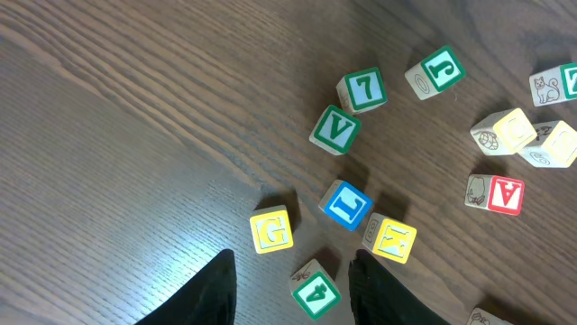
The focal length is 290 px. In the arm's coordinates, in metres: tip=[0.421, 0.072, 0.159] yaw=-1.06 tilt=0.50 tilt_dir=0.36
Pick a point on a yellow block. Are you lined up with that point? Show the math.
Yellow block: at (398, 234)
Going straight down, the gripper lands at: (275, 211)
Offset right in the picture ≈ 0.100 m
Offset up in the picture ≈ -0.018 m
Picture right, in the arm's axes = (cos(yaw), sin(yaw)) = (cos(-1.06), sin(-1.06)) = (0.489, -0.872)
Picture up, in the arm's axes = (-sin(yaw), cos(yaw)) = (0.872, 0.489)
Move = offset right * picture right + offset up * picture up = 0.100 * (0.489, -0.872) + (-0.018) * (0.872, 0.489) = (0.033, -0.096) m
Goal = tip + move = (0.421, 0.072) + (0.033, -0.096) = (0.454, -0.024) m
Length of the move = sqrt(0.033^2 + (-0.096)^2) = 0.102 m
Lined up (within 0.02 m)? 0.102 >= 0.02, so no
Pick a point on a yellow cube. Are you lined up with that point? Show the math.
Yellow cube: at (269, 219)
Going straight down, the gripper lands at: (275, 211)
Offset right in the picture ≈ -0.005 m
Offset up in the picture ≈ -0.006 m
Picture right, in the arm's axes = (cos(yaw), sin(yaw)) = (cos(-1.06), sin(-1.06)) = (0.489, -0.872)
Picture up, in the arm's axes = (-sin(yaw), cos(yaw)) = (0.872, 0.489)
Move = offset right * picture right + offset up * picture up = -0.005 * (0.489, -0.872) + (-0.006) * (0.872, 0.489) = (-0.008, 0.001) m
Goal = tip + move = (0.421, 0.072) + (-0.008, 0.001) = (0.413, 0.073) m
Length of the move = sqrt((-0.008)^2 + 0.001^2) = 0.008 m
Lined up (within 0.02 m)? 0.008 < 0.02, so yes
